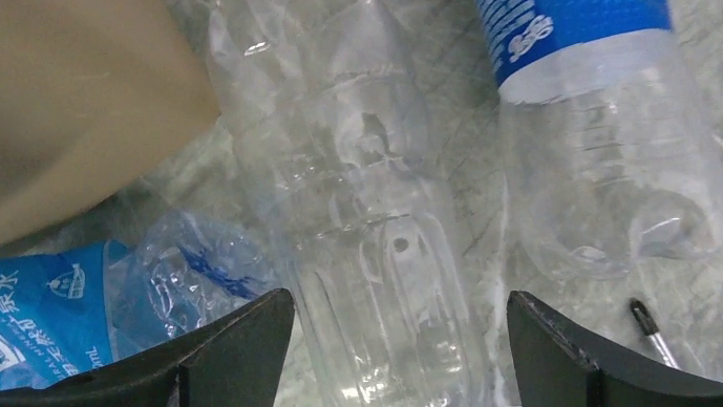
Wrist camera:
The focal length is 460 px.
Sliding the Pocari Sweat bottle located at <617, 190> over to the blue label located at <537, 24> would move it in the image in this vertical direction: up.
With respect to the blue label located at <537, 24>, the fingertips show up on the left side of the frame.
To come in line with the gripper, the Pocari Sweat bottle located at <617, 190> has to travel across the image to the left.
